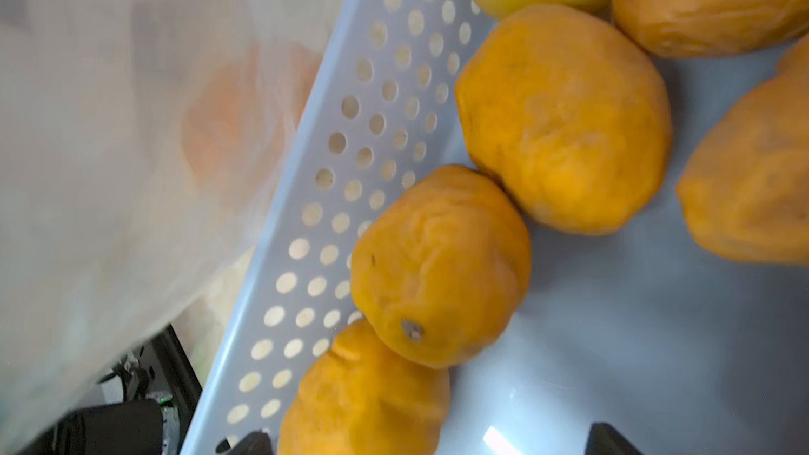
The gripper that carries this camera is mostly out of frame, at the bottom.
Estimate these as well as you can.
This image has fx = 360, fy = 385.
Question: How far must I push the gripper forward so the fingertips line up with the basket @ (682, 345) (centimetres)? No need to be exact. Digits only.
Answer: 4

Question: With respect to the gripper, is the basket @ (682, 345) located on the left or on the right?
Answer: right

